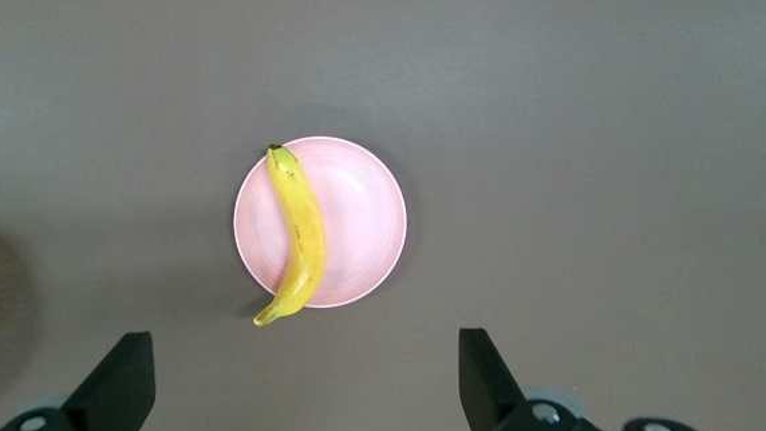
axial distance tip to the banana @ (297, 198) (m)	0.406
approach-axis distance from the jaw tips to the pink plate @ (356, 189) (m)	0.442
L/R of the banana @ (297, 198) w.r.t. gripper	left
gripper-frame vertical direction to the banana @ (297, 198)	down
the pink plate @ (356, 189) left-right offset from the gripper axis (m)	right by 0.034
